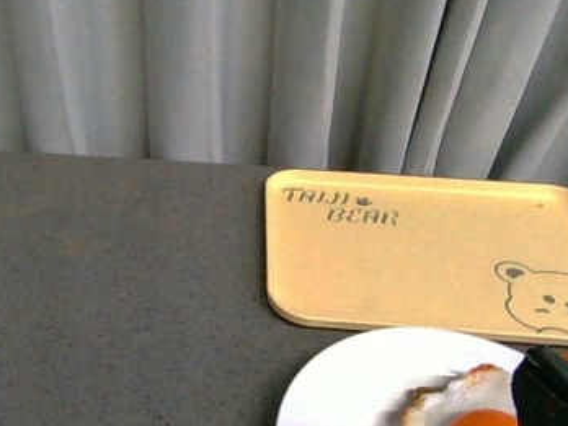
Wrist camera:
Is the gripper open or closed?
It can't be told, as only a dark part of it shows at the right edge.

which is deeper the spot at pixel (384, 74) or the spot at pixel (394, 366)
the spot at pixel (384, 74)

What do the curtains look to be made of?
Grey fabric

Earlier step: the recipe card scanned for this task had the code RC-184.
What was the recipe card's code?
RC-184

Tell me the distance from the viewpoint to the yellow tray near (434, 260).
about 57.5cm

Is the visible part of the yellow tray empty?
Yes, nothing is resting on the part of the tray in view.

